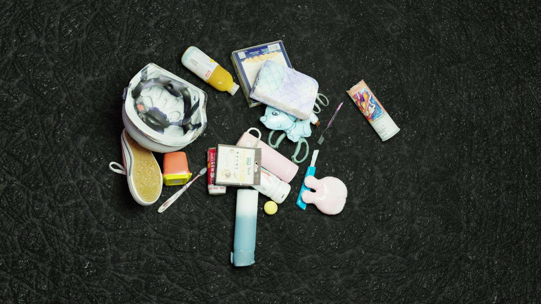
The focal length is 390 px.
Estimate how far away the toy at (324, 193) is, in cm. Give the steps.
Edges: (301, 195), (347, 195)
Actual size parallel to the image plane ≈ 14.6 cm
Size in the image = 347 - 301 = 46 px
Depth = focal length × actual size / size in the image = 390 × 14.6 / 46 = 123.8 cm
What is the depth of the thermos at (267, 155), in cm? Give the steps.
Edges: (242, 133), (294, 176)
Actual size parallel to the image plane ≈ 20.5 cm
Size in the image = √((294 - 242)² + (176 - 133)²) = 67 px
Depth = focal length × actual size / size in the image = 390 × 20.5 / 67 = 119.3 cm
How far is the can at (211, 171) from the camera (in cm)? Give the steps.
Edges: (214, 147), (217, 194)
Actual size parallel to the image plane ≈ 13.9 cm
Size in the image = √((217 - 214)² + (194 - 147)²) = 47 px
Depth = focal length × actual size / size in the image = 390 × 13.9 / 47 = 115.3 cm
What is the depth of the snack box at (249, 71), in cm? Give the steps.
Edges: (242, 49), (262, 104)
Actual size parallel to the image plane ≈ 18.9 cm
Size in the image = √((262 - 242)² + (104 - 49)²) = 59 px
Depth = focal length × actual size / size in the image = 390 × 18.9 / 59 = 124.9 cm
